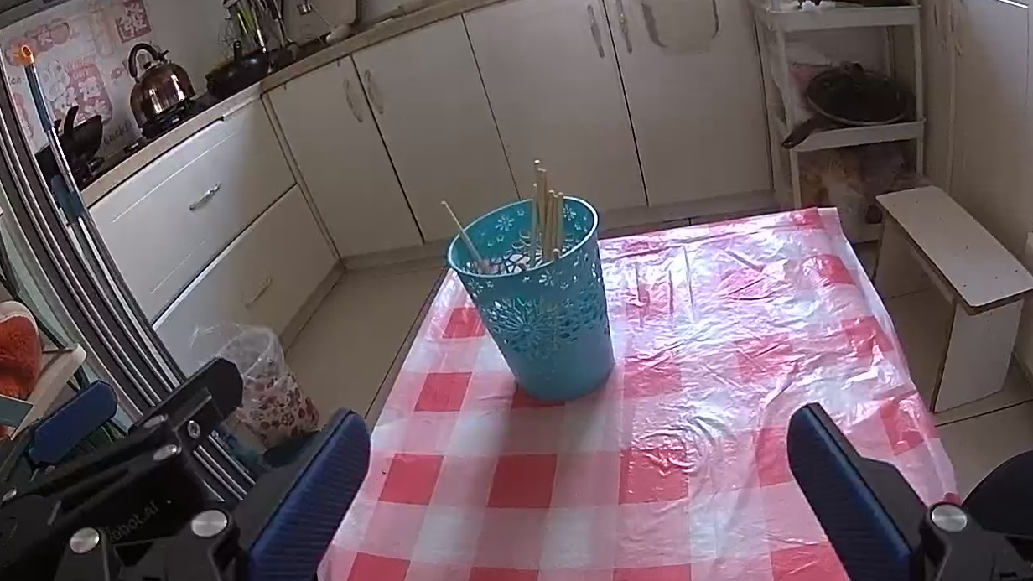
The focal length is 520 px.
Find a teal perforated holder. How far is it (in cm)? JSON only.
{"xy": [540, 295], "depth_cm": 40.3}
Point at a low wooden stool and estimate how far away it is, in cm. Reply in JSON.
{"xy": [957, 278], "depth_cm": 67.7}
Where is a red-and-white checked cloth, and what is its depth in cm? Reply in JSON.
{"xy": [664, 463], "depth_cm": 39.5}
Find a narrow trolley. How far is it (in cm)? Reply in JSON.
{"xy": [848, 136], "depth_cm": 102.8}
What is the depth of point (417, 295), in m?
1.55
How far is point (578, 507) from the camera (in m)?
0.38
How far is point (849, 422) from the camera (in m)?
0.36
